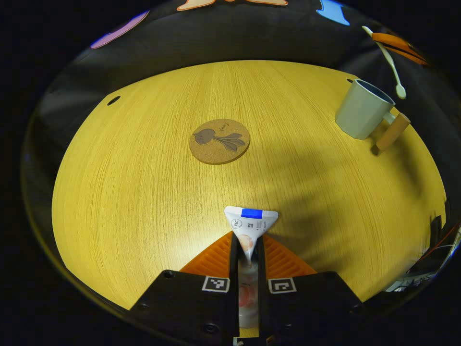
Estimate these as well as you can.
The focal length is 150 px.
When the white toothpaste tube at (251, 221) and the cup are slid together sideways, which edge of the cup makes contact, right or left?
left
If the camera swivels sideways, in which direction, left or right, does the cup get centred before it is lost?
right
